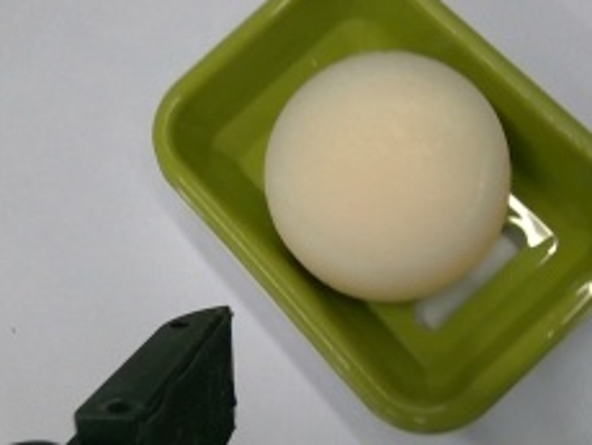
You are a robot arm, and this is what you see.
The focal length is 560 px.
Operator: To move the green dish at (x=590, y=186) closer to the middle of the picture, which way would it have to go, right or left? Return JSON.
Robot: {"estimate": "left"}
Operator: Which direction, left or right, would a camera pan that heads away from the green dish at (x=590, y=186)? Return JSON.
Robot: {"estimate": "left"}
